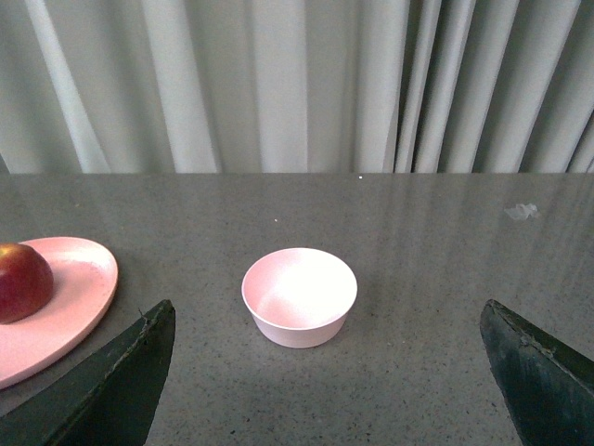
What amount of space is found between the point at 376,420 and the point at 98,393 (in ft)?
0.979

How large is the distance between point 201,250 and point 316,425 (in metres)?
0.283

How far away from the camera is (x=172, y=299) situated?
429mm

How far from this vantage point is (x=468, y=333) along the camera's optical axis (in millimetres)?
390

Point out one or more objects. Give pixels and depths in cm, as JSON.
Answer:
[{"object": "bowl", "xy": [300, 295], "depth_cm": 43.7}, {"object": "plate", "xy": [64, 307], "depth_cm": 41.4}]

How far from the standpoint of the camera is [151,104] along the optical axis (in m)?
0.676

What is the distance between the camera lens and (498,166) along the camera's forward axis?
2.321 ft

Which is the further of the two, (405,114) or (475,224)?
(405,114)

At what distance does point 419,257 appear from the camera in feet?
1.631

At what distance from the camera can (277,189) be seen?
26.02 inches

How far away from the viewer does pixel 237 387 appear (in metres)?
0.338

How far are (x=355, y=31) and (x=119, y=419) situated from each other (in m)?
0.634

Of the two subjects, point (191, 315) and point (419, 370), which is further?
point (191, 315)

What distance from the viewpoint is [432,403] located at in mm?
325

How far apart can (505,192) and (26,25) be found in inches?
33.54

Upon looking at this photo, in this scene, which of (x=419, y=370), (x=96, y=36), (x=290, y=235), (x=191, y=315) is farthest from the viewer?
(x=96, y=36)

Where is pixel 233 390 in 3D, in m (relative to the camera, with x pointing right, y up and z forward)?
(-0.058, -0.149, 0.335)

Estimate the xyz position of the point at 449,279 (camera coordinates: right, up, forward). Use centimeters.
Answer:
(19.1, -6.5, 46.1)
